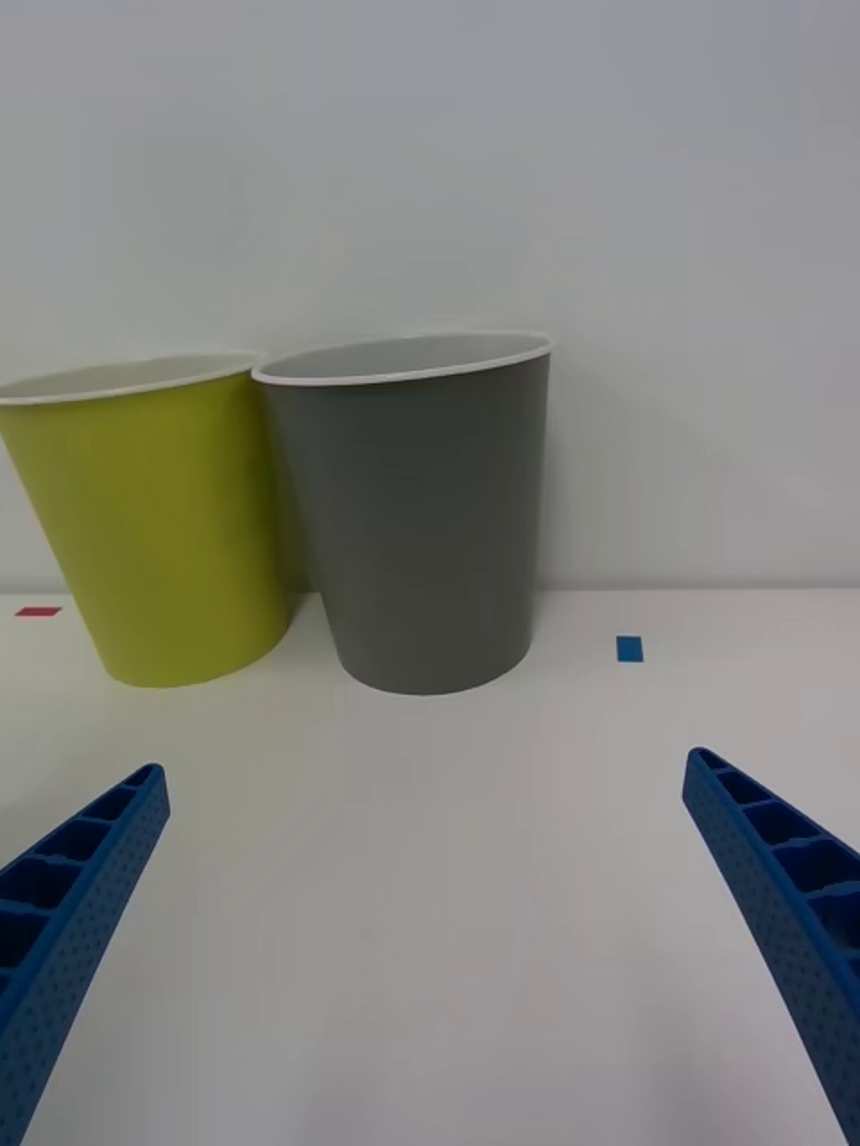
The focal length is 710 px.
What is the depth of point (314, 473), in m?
0.46
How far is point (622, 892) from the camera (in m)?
0.33
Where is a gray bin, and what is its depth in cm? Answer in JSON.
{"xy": [420, 498], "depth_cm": 43.6}
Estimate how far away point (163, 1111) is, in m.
0.28
